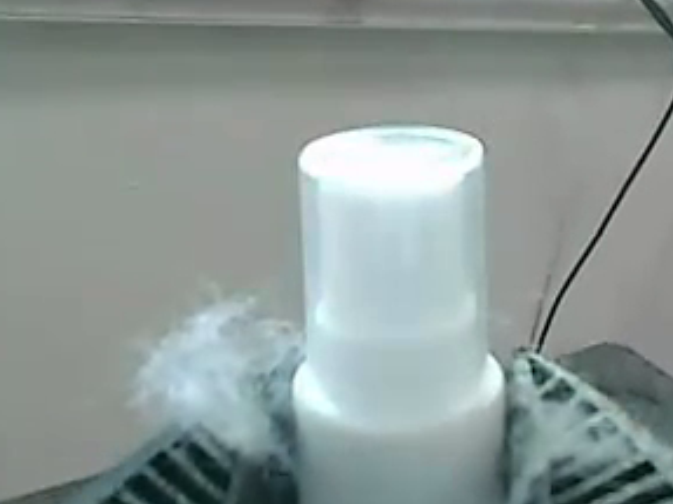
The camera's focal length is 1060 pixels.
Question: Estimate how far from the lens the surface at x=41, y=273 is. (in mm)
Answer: 482

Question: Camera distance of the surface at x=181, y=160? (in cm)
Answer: 49.8

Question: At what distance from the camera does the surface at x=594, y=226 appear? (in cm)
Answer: 68.2

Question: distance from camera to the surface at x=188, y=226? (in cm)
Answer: 51.4

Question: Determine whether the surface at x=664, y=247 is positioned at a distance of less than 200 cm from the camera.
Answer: yes

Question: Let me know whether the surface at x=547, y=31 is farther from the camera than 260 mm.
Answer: yes

